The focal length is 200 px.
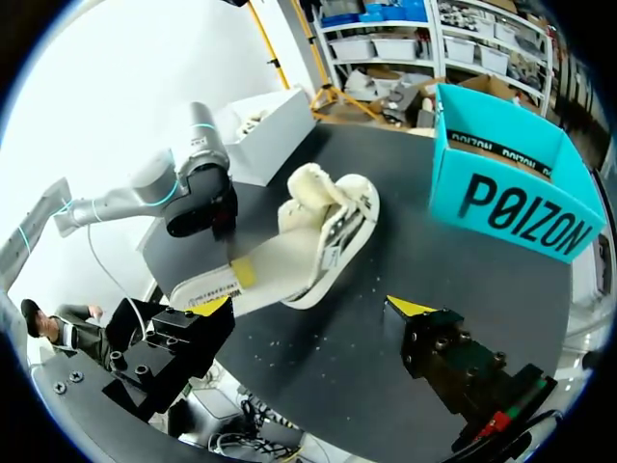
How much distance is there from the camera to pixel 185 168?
0.261m

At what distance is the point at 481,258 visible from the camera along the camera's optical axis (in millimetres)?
249

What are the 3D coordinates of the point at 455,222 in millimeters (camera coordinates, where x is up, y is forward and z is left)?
(12, 291, -254)

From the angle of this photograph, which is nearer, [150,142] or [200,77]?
[150,142]

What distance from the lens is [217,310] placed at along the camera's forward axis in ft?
0.310

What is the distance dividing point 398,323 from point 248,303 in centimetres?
19.9

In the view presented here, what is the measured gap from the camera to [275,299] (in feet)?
0.806

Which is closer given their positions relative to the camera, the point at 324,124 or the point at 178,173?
the point at 178,173

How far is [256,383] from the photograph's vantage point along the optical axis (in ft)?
0.835

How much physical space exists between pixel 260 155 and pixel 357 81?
7.543 ft

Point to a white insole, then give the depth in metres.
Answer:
(255, 275), 0.251 metres

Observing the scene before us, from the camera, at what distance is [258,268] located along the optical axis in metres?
0.257

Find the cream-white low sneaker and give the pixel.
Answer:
(333,207)

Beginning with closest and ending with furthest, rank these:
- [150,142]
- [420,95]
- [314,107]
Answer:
1. [150,142]
2. [420,95]
3. [314,107]

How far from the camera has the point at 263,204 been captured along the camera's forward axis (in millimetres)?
467

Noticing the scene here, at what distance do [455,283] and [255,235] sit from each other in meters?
0.389

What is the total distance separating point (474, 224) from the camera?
0.264 m

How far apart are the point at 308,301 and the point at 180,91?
1695 millimetres

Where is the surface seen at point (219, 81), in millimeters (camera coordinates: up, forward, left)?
(1261, 1268, 774)
